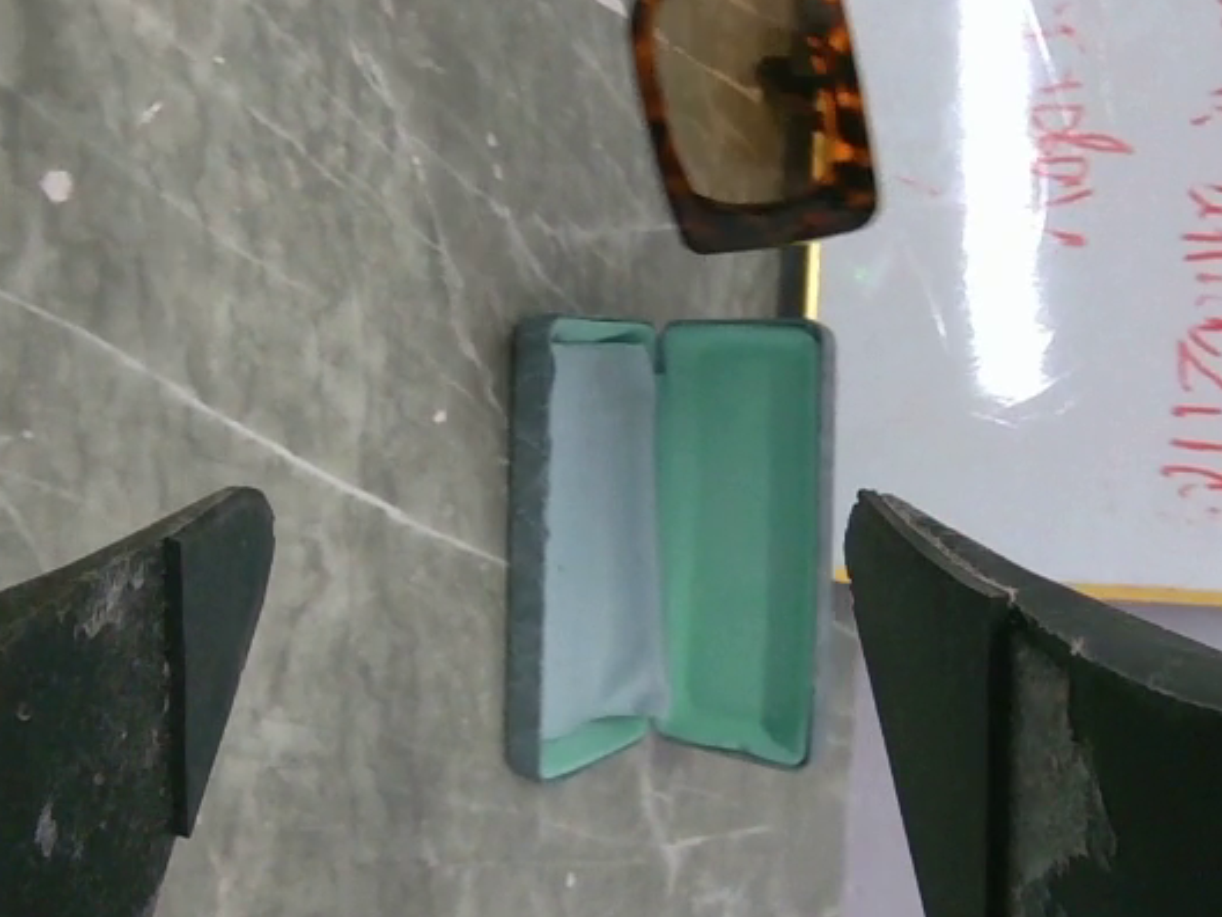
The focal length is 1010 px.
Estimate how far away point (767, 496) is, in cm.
36.2
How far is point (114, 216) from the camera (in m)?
0.23
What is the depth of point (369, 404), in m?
0.29
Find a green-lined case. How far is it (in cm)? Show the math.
Position in the image: (667, 434)
Opposite edges: (666, 735), (674, 325)
Size in the image = √((674 − 666)² + (735 − 325)²) = 410 px
Physical size ≈ 15.7 cm
Depth = focal length × physical size ÷ size in the image = 1010 × 15.7 ÷ 410 = 38.7 cm
